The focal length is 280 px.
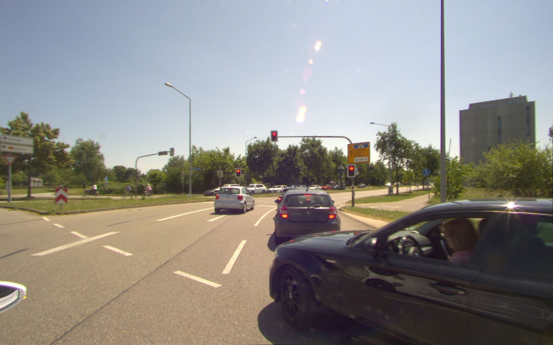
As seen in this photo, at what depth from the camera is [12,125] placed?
3387 centimetres

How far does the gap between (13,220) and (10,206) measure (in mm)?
7320

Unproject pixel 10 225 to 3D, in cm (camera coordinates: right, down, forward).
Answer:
(-942, 161, 1001)

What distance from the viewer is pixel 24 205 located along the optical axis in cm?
1561

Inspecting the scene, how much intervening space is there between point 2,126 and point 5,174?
1289 centimetres

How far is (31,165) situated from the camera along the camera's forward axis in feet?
118

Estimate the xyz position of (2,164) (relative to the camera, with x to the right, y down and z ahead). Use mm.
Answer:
(-33832, -1523, 34901)

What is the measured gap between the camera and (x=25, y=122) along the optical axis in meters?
35.6

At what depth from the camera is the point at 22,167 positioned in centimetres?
3646

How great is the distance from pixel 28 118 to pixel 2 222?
1354 inches

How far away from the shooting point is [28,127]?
116ft

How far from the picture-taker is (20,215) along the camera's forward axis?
13.0 metres

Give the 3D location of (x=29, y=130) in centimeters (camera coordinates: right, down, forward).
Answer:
(-2913, -533, 3329)

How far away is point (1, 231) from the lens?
28.6ft

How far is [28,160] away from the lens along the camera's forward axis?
3651 centimetres
